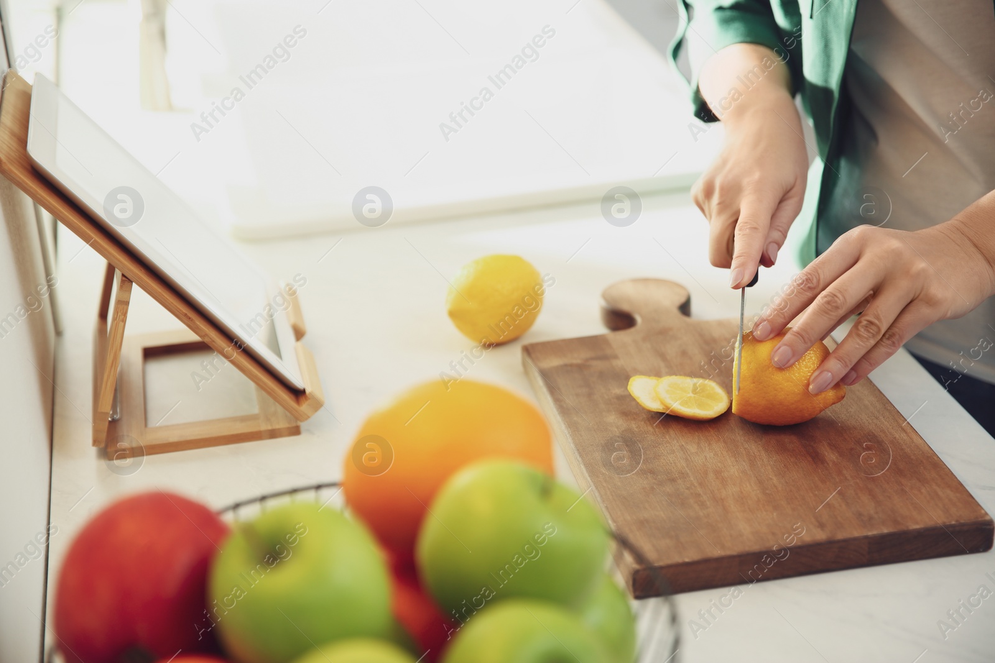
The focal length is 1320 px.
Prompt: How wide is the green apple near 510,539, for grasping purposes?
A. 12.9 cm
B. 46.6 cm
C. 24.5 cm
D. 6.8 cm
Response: D

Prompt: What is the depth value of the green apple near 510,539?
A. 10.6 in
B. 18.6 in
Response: B

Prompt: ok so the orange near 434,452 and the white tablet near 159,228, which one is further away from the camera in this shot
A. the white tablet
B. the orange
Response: A

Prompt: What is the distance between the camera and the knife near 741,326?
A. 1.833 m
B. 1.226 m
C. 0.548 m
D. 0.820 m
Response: D

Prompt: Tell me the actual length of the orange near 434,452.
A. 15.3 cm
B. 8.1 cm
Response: B

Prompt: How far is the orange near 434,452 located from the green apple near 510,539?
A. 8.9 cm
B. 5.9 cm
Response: B

